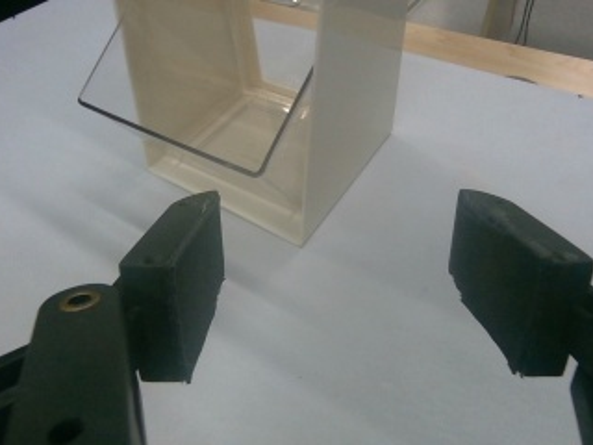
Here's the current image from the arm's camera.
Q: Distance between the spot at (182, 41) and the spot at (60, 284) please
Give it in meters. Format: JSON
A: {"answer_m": 0.174}
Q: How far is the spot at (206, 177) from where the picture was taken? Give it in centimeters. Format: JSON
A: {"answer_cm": 29.0}
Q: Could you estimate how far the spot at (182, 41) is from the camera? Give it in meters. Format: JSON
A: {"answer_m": 0.274}
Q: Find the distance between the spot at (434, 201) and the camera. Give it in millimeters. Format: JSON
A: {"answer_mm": 262}
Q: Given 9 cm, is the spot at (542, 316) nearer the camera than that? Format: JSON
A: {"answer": true}
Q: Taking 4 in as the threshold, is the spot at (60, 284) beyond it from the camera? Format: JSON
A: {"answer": true}
